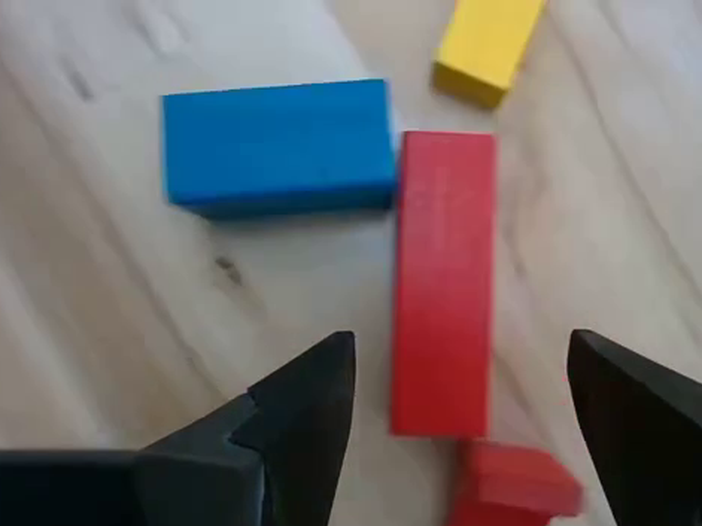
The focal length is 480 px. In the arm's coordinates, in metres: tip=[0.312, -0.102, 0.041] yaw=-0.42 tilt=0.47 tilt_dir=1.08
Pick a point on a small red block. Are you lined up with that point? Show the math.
Small red block: at (516, 485)
Spot straight below the gripper: (446, 348)
Offset right in the picture ≈ 0.016 m
Offset up in the picture ≈ -0.034 m
Picture right, in the arm's axes = (cos(yaw), sin(yaw)) = (cos(-0.42), sin(-0.42)) = (0.913, -0.408)
Picture up, in the arm's axes = (-sin(yaw), cos(yaw)) = (0.408, 0.913)
Move = offset right × picture right + offset up × picture up = 0.016 × (0.913, -0.408) + (-0.034) × (0.408, 0.913) = (0.001, -0.038) m
Target = tip + move = (0.312, -0.102) + (0.001, -0.038) = (0.313, -0.140) m
Length of the move = √(0.001² + (-0.038)²) = 0.038 m
Lined up (within 0.02 m)? 0.038 ≥ 0.02, so no
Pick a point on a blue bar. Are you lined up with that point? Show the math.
Blue bar: at (277, 145)
Spot straight below the gripper: (446, 348)
Offset right in the picture ≈ -0.046 m
Offset up in the picture ≈ 0.054 m
Picture right, in the arm's axes = (cos(yaw), sin(yaw)) = (cos(-0.42), sin(-0.42)) = (0.913, -0.408)
Picture up, in the arm's axes = (-sin(yaw), cos(yaw)) = (0.408, 0.913)
Move = offset right × picture right + offset up × picture up = -0.046 × (0.913, -0.408) + 0.054 × (0.408, 0.913) = (-0.020, 0.068) m
Target = tip + move = (0.312, -0.102) + (-0.020, 0.068) = (0.292, -0.034) m
Length of the move = √((-0.020)² + 0.068²) = 0.071 m
Lined up (within 0.02 m)? 0.071 ≥ 0.02, so no
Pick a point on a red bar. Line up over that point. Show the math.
Red bar: at (443, 276)
Spot straight below the gripper: (446, 348)
Offset right in the picture ≈ -0.001 m
Offset up in the picture ≈ 0.022 m
Picture right, in the arm's axes = (cos(yaw), sin(yaw)) = (cos(-0.42), sin(-0.42)) = (0.913, -0.408)
Picture up, in the arm's axes = (-sin(yaw), cos(yaw)) = (0.408, 0.913)
Move = offset right × picture right + offset up × picture up = -0.001 × (0.913, -0.408) + 0.022 × (0.408, 0.913) = (0.008, 0.020) m
Target = tip + move = (0.312, -0.102) + (0.008, 0.020) = (0.320, -0.082) m
Length of the move = √(0.008² + 0.020²) = 0.022 m
Already lined up (within 0.02 m)? 0.022 ≥ 0.02, so no
